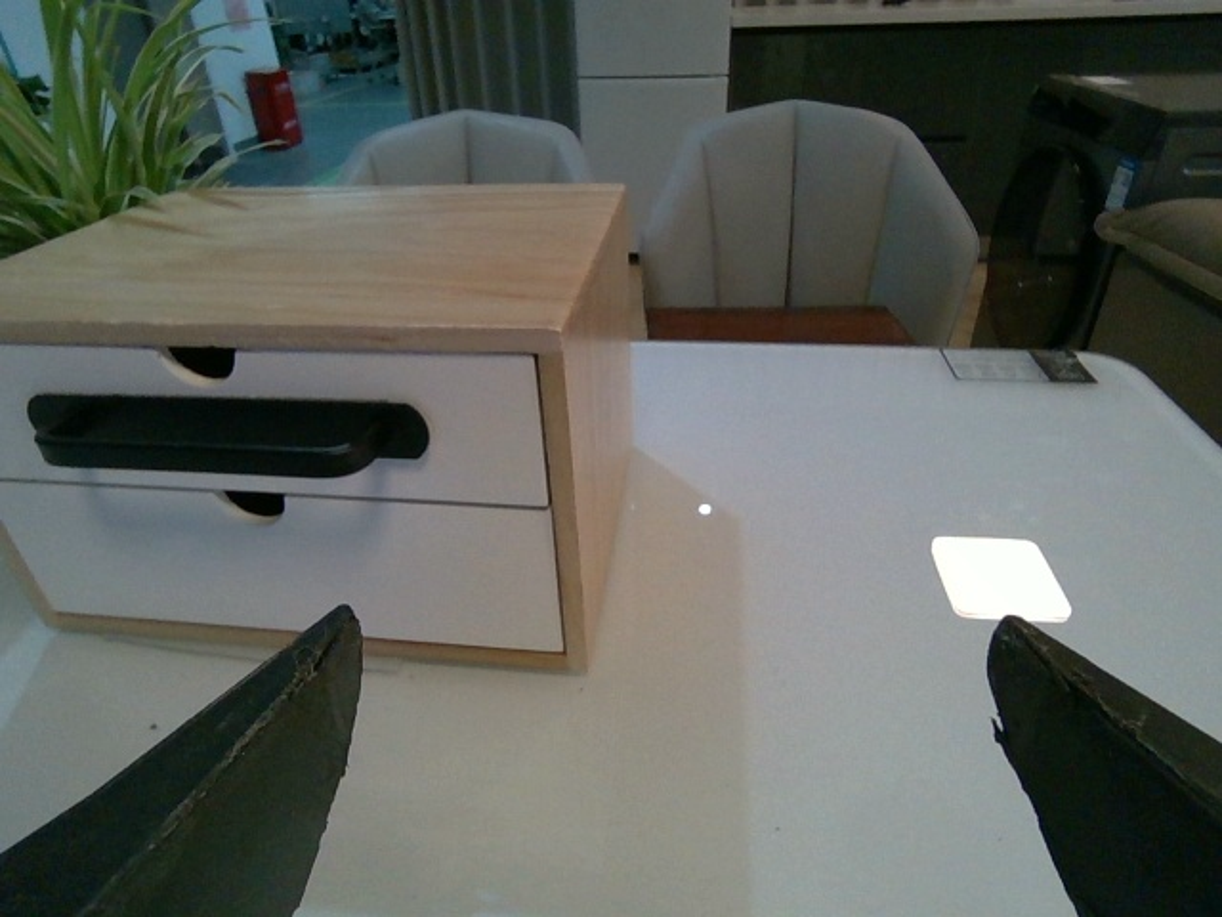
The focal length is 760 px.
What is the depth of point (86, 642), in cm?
47.3
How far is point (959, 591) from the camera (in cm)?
50.4
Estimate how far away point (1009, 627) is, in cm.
9.6
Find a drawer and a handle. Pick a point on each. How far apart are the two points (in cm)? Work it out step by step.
Drawer: pixel (480, 411), depth ≈ 34.4 cm
Handle: pixel (218, 434), depth ≈ 34.4 cm
Difference in the image plane ≈ 12.0 cm
Depth difference = 34.4 - 34.4 = 0.0 cm
Distance = √(difference in the image plane² + depth difference²) = √(12.0² + 0.0²) = 12.0 cm
